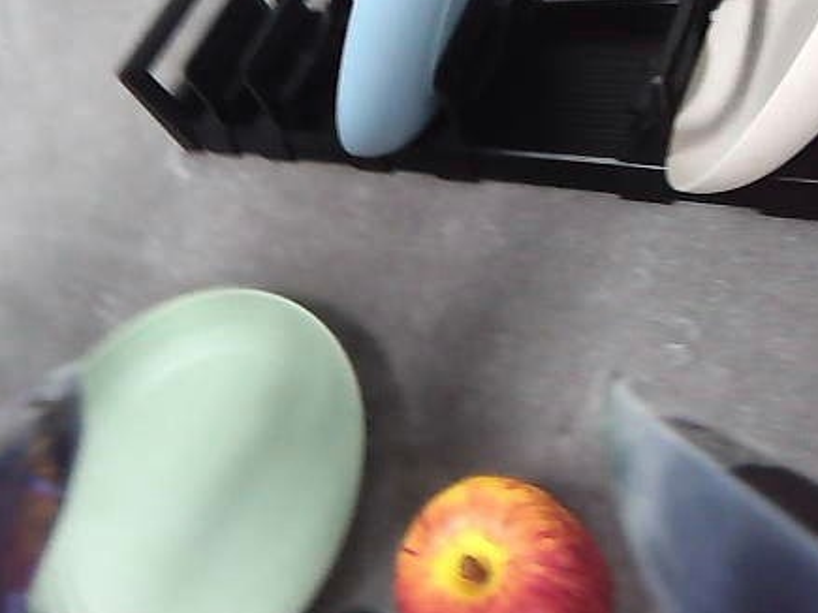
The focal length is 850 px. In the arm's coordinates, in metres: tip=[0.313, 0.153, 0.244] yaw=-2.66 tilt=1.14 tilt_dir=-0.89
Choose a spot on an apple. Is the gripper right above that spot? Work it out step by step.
Apple: at (503, 578)
Spot straight below the gripper: below the image
Gap right in the image ~ -0.014 m
Gap up in the image ~ 0.029 m
Image right, in the arm's axes = (cos(yaw), sin(yaw)) = (cos(-2.66), sin(-2.66)) = (-0.886, -0.463)
Image up, in the arm's axes = (-sin(yaw), cos(yaw)) = (0.463, -0.886)
Move = gap right * image right + gap up * image up = -0.014 * (-0.886, -0.463) + 0.029 * (0.463, -0.886) = (0.026, -0.019) m
Goal = tip + move = (0.313, 0.153) + (0.026, -0.019) = (0.339, 0.134) m
Length of the move = sqrt(0.026**2 + (-0.019)**2) = 0.032 m
Lined up (within 0.02 m)? 0.032 >= 0.02, so no
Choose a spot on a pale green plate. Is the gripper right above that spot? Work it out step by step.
Pale green plate: at (213, 489)
Spot straight below the gripper: below the image
Gap right in the image ~ -0.162 m
Gap up in the image ~ 0.108 m
Image right, in the arm's axes = (cos(yaw), sin(yaw)) = (cos(-2.66), sin(-2.66)) = (-0.886, -0.463)
Image up, in the arm's axes = (-sin(yaw), cos(yaw)) = (0.463, -0.886)
Move = gap right * image right + gap up * image up = -0.162 * (-0.886, -0.463) + 0.108 * (0.463, -0.886) = (0.194, -0.021) m
Goal = tip + move = (0.313, 0.153) + (0.194, -0.021) = (0.507, 0.132) m
Length of the move = sqrt(0.194**2 + (-0.021)**2) = 0.195 m
Lined up (within 0.02 m)? 0.195 >= 0.02, so no
